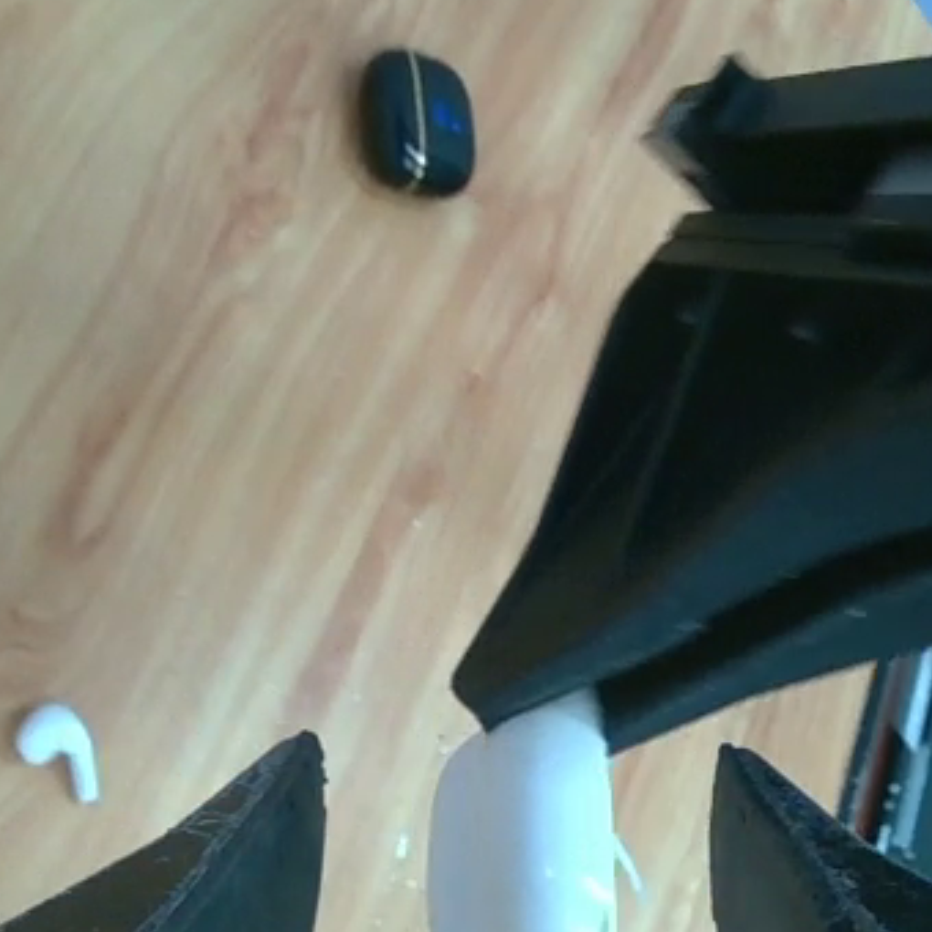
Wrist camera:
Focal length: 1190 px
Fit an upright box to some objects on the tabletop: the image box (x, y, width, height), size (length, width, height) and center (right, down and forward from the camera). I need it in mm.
black car key fob: [359, 49, 115, 148], [49, 38, 23], [-19, -123, 461] mm

